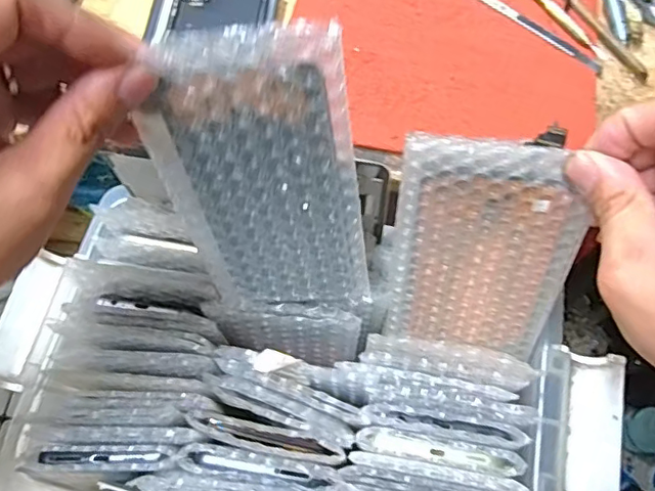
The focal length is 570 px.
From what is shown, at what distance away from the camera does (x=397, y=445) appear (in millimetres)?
314

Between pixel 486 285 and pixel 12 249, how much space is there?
22.8 centimetres

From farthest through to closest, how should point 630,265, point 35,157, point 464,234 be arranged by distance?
1. point 464,234
2. point 630,265
3. point 35,157

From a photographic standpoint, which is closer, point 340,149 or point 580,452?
point 340,149

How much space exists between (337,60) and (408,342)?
164 millimetres

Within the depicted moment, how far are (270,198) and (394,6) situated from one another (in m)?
0.29

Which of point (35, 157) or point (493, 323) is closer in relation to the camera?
point (35, 157)

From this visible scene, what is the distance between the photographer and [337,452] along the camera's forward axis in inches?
12.09

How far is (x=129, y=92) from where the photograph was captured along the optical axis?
0.21 meters

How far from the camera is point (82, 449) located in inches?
12.13

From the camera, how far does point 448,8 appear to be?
0.48m

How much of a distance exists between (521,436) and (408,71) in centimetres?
28.9

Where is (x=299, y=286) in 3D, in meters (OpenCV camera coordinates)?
(-0.016, 0.023, 0.324)

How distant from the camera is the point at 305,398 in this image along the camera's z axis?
1.047 feet

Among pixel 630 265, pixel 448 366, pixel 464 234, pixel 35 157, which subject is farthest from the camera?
pixel 448 366

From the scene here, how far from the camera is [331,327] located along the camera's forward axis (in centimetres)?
33.8

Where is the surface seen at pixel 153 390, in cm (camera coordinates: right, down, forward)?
(-9.6, 8.0, 31.5)

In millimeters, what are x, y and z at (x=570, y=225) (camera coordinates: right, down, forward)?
(116, -10, 274)

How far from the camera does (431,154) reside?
0.852 feet

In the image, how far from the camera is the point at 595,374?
341 millimetres

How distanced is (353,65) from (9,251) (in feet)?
1.07

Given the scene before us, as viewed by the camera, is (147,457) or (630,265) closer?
(630,265)

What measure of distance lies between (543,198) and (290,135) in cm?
12.2
